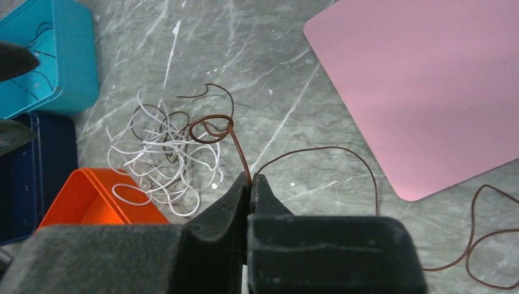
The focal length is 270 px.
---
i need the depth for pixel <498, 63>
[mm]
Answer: 229
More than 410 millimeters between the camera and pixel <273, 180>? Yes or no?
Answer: No.
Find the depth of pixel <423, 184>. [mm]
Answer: 239
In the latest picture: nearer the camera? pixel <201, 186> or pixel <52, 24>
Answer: pixel <201, 186>
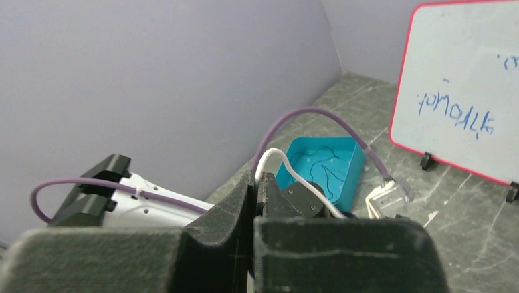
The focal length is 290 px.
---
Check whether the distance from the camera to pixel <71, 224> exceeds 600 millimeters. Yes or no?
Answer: No.
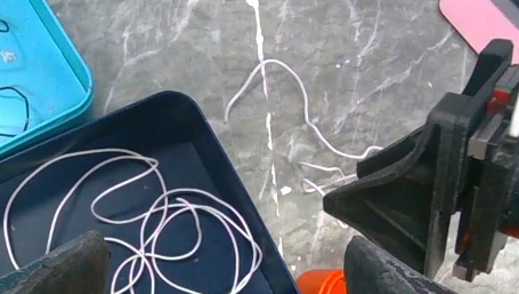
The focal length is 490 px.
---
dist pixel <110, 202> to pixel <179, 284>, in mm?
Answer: 76
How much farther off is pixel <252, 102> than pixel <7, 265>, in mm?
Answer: 89
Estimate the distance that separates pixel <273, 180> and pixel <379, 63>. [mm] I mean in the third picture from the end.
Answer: 164
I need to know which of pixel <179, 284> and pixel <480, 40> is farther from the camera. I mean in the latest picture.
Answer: pixel <480, 40>
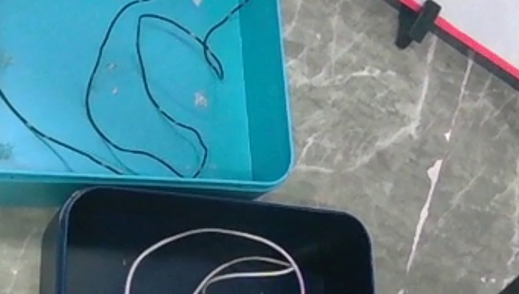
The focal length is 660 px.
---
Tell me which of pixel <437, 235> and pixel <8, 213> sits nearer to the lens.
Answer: pixel <8, 213>
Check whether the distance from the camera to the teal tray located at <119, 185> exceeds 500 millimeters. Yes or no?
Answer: No.
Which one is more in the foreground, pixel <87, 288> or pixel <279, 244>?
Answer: pixel <87, 288>
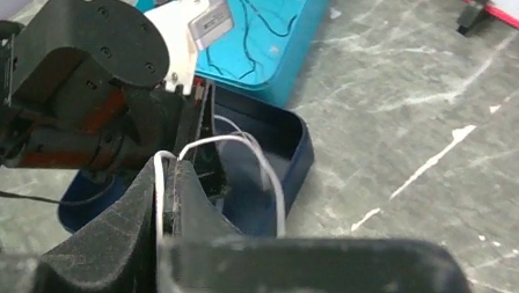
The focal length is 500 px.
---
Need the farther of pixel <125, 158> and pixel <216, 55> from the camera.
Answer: pixel <216, 55>
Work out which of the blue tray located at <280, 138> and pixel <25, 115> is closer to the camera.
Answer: pixel <25, 115>
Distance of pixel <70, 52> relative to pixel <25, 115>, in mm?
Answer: 49
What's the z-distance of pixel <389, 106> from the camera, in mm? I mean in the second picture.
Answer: 765
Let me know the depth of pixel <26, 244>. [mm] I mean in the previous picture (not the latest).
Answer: 360
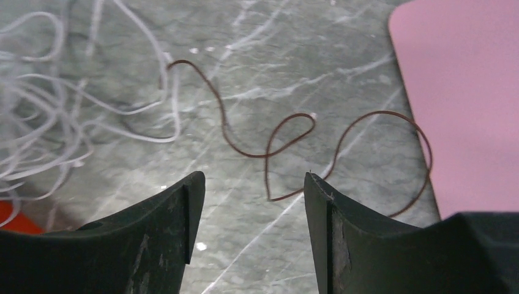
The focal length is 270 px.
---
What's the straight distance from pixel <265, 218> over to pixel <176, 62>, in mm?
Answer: 130
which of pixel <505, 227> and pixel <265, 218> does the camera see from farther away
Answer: pixel <265, 218>
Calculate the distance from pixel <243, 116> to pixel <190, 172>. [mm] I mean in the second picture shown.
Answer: 223
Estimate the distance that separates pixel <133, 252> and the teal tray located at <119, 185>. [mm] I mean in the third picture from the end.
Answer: 59
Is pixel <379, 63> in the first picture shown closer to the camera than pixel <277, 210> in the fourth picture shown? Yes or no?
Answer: Yes.
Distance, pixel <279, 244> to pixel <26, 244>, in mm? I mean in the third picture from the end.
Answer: 159
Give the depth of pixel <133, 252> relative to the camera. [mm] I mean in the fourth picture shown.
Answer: 385
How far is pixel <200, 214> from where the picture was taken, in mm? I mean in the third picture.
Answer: 360
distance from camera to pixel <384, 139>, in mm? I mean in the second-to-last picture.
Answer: 483
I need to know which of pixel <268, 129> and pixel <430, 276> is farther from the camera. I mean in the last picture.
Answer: pixel <268, 129>
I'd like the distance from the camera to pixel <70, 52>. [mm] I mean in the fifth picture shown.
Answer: 223
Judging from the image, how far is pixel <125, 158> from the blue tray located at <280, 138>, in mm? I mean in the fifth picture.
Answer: 203
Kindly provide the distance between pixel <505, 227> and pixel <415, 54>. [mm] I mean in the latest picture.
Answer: 175
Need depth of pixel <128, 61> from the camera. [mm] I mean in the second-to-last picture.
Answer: 247
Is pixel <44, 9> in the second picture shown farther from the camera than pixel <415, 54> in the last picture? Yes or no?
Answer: Yes.
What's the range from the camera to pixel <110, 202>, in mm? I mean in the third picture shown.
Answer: 342
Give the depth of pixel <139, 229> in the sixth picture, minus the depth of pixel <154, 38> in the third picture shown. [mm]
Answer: -313
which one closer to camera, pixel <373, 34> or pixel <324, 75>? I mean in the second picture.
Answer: pixel <373, 34>
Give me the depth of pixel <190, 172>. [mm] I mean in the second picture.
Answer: 849
